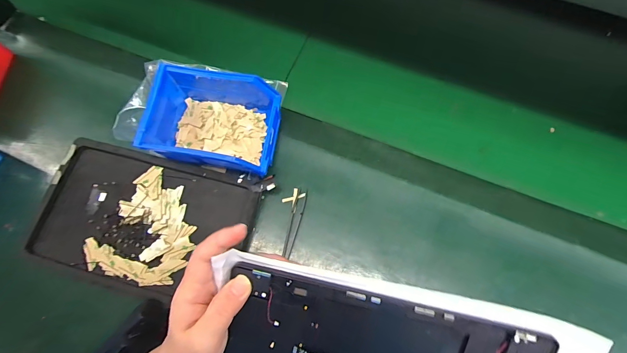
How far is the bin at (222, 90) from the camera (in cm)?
39.3
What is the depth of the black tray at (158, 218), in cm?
37.6
